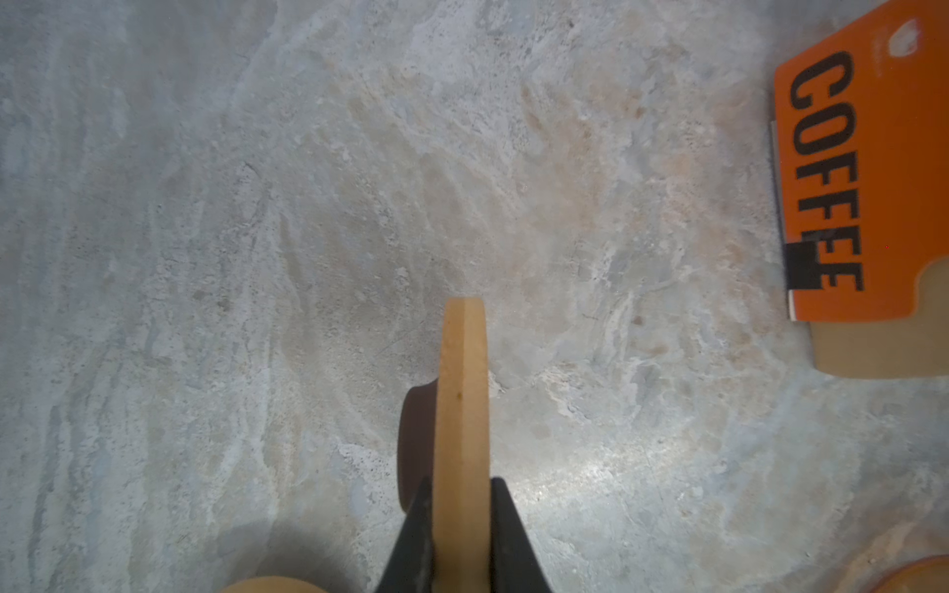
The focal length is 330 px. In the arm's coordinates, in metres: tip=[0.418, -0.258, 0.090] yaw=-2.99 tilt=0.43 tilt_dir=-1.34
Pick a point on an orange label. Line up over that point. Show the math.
Orange label: at (861, 93)
Going straight down, the gripper lands at: (464, 495)
Offset right in the picture ≈ 0.147 m
Offset up in the picture ≈ 0.123 m
Picture right, in the arm's axes = (cos(yaw), sin(yaw)) = (cos(-2.99), sin(-2.99)) = (-0.989, -0.151)
Picture up, in the arm's axes = (-sin(yaw), cos(yaw)) = (0.151, -0.989)
Move = offset right × picture right + offset up × picture up = 0.147 × (-0.989, -0.151) + 0.123 × (0.151, -0.989) = (-0.127, -0.144) m
New position = tip + move = (0.418, -0.258) + (-0.127, -0.144) = (0.291, -0.402) m
Distance to move = √((-0.127)² + (-0.144)²) = 0.192 m
Lined up to begin with (within 0.02 m)? 0.192 ≥ 0.02, so no
